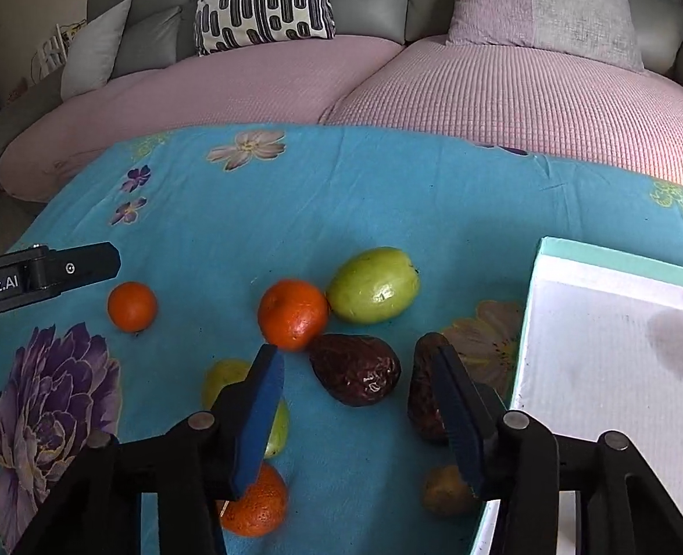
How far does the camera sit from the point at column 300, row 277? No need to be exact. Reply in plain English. Looking through the camera, the point at column 300, row 277 is about 22 cm away.
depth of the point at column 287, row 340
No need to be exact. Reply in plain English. The distance from the camera to the point at column 287, row 340 comes out to 18 cm.
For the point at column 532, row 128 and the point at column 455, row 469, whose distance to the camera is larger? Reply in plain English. Of the two, the point at column 532, row 128 and the point at column 455, row 469, the farther is the point at column 532, row 128.
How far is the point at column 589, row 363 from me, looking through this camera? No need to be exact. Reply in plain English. The distance from the camera to the point at column 589, row 363 is 15 cm.
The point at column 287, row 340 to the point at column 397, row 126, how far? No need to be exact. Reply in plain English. Going straight from the point at column 287, row 340 to the point at column 397, row 126 covers 29 cm.
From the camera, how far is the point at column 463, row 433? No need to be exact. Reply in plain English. The distance between the lens and the point at column 463, row 433 is 8 cm.
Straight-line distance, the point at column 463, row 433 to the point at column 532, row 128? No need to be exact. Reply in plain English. The distance of the point at column 463, row 433 from the point at column 532, row 128 is about 36 cm.
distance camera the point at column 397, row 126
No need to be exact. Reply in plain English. From the viewpoint of this photo, the point at column 397, row 126 is 37 cm away.
